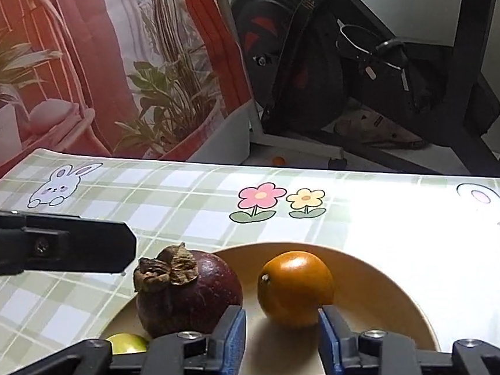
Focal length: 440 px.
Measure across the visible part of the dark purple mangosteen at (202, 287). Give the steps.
Real size ≈ 5.9 cm
Opposite edges: (135, 294), (240, 284)
Size in pixels = √((240 − 135)² + (294 − 284)²) = 105 px
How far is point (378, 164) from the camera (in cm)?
118.5
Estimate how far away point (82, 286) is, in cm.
31.7
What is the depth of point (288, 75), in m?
1.159
